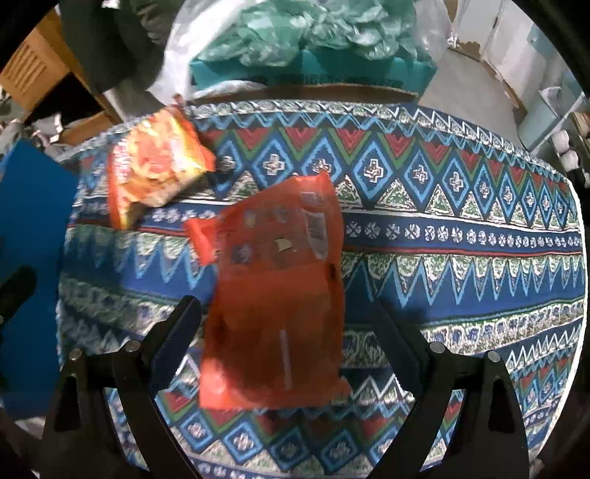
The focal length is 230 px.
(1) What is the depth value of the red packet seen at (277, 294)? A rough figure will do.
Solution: That's 4 in.
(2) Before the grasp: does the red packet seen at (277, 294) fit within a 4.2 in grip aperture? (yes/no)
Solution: yes
